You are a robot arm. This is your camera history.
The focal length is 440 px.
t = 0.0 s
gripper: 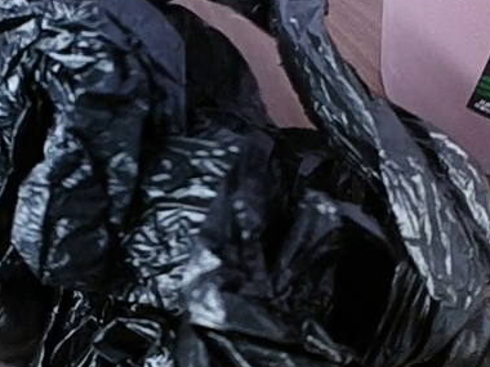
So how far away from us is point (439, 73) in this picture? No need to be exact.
Approximately 25 cm.
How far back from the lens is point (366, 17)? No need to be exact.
The depth is 39 cm.
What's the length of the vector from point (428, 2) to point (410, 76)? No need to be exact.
It's about 8 cm.
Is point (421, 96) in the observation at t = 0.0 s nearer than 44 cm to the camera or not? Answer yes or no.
yes
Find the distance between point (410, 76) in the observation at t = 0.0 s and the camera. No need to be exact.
28 cm, roughly.
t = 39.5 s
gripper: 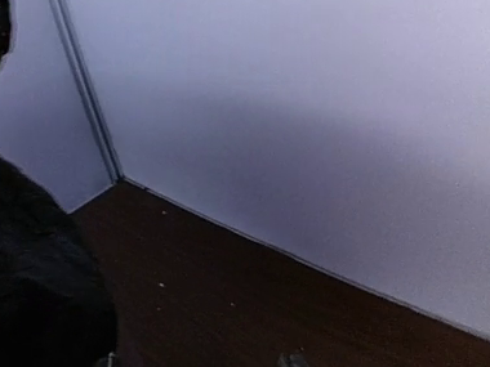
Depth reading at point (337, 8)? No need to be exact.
It's roughly 46 cm from the lens.
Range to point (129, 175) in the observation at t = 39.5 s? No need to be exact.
The depth is 107 cm.
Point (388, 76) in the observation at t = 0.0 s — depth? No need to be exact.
33 cm from the camera.
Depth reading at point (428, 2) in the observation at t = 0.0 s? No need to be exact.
I'd estimate 21 cm.
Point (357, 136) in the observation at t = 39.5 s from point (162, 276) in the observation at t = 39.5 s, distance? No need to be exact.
Around 43 cm, point to point.
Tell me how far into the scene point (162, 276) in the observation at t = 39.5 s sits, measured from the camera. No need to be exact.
76 cm from the camera.
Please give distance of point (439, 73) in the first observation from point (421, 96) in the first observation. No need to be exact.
About 4 cm, straight-line.
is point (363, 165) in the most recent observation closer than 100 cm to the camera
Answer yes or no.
yes
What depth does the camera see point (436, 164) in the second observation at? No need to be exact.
48 cm, roughly.
